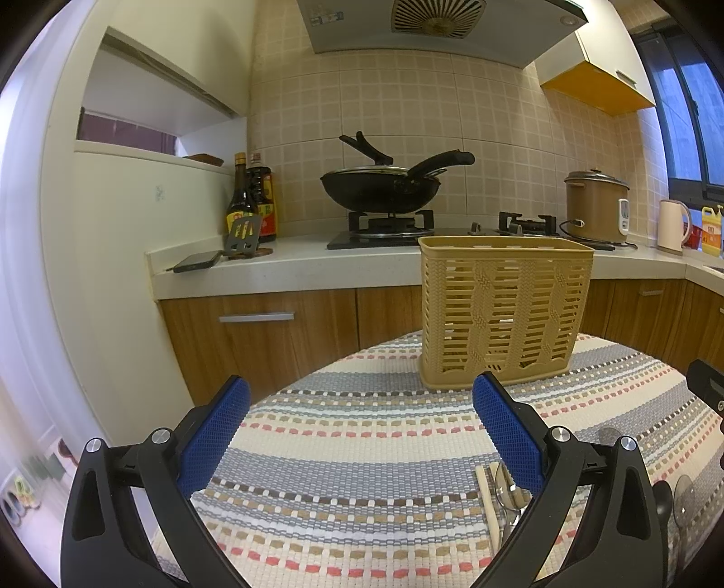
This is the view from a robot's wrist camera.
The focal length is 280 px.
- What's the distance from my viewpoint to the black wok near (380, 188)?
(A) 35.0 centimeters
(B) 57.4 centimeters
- B
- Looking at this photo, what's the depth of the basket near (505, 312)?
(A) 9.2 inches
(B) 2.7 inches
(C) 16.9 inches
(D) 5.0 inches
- A
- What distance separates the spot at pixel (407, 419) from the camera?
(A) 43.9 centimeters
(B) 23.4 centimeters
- B
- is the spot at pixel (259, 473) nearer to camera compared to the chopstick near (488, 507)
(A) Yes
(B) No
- B
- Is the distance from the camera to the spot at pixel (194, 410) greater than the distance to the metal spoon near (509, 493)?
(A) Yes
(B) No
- B
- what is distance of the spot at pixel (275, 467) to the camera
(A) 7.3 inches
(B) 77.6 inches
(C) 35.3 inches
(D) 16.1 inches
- A
